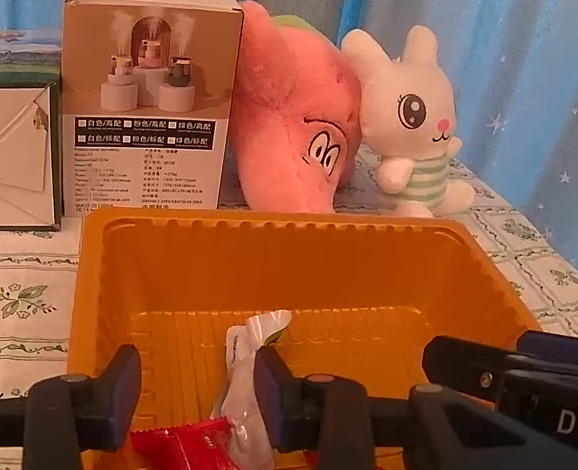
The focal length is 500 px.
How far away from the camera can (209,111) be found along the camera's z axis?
0.38 metres

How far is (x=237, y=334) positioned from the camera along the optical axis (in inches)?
11.88

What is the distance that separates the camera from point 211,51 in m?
0.35

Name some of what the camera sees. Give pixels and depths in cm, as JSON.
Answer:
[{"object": "humidifier box", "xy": [149, 99], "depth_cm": 36.2}, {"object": "orange tray", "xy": [106, 280], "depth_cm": 26.3}]

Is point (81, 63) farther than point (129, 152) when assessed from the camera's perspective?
No

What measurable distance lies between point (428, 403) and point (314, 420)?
0.077 feet

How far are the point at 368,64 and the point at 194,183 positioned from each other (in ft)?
0.60

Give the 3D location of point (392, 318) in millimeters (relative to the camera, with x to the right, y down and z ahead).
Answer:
(80, 62, 370)

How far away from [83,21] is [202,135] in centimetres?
13.1

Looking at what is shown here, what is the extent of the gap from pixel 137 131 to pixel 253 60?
0.11 m

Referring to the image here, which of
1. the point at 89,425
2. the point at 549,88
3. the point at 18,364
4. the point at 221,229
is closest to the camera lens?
the point at 89,425

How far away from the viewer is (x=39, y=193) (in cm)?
35.0

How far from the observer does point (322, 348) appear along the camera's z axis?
33.0 cm

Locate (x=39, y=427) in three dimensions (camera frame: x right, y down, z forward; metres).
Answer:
(-0.041, 0.033, 0.071)

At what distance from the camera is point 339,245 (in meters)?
0.34

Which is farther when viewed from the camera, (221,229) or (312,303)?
(312,303)

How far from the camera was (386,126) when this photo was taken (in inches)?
16.55

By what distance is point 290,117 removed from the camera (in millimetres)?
421
